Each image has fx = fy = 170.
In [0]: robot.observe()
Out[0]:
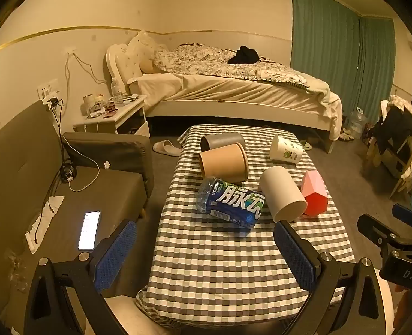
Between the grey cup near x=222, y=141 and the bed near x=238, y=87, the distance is 0.993 metres.
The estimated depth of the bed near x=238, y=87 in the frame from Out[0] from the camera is 1.192 metres.
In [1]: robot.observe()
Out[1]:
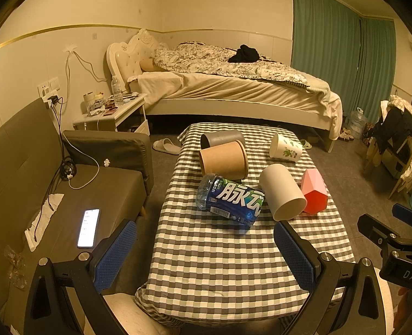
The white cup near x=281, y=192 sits 0.270 metres from the camera.
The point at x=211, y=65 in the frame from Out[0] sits 1.340 metres from the camera.
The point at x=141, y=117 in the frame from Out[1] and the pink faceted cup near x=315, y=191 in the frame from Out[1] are 1.341 metres apart.
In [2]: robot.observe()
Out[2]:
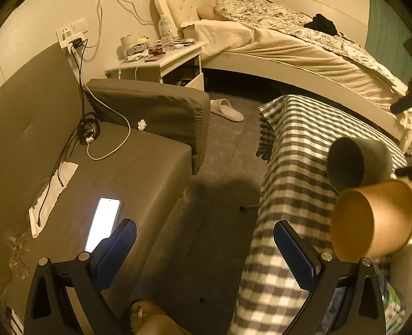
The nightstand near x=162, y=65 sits 0.594 metres from the camera.
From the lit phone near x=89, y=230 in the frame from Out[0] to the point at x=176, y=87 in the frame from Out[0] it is 1.180 metres.
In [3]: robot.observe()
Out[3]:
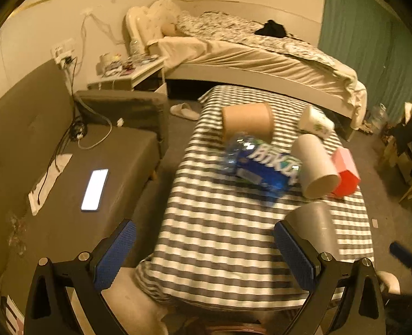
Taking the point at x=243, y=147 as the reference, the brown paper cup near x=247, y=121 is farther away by 0.041 metres.
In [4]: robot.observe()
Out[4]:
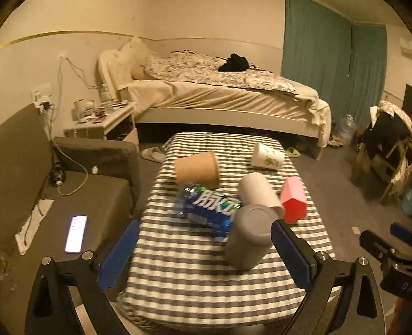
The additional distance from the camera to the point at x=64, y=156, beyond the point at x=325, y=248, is 0.421 metres.
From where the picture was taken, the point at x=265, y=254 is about 0.210 metres away.
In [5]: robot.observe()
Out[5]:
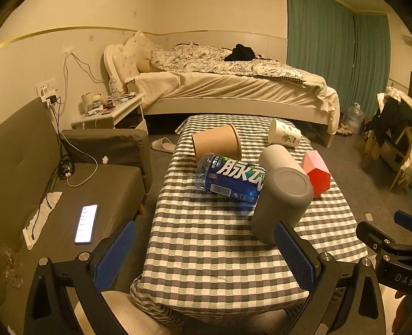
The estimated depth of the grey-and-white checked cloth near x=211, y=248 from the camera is 0.222 metres.
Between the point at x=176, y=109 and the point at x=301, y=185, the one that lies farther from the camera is the point at x=176, y=109.
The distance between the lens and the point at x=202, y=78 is 1.197 metres.
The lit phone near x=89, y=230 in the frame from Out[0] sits 0.460 metres from the camera.
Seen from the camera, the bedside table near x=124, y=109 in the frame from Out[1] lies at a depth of 0.922 metres.
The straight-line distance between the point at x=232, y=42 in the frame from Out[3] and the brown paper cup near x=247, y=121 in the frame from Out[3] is 1.181 metres.
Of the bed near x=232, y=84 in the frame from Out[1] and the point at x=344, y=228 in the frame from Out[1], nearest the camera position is the point at x=344, y=228 in the frame from Out[1].
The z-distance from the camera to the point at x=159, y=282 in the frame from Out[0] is 0.207 metres.
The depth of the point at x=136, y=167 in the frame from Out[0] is 0.730 metres.
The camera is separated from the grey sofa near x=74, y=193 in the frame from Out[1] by 0.581 metres.
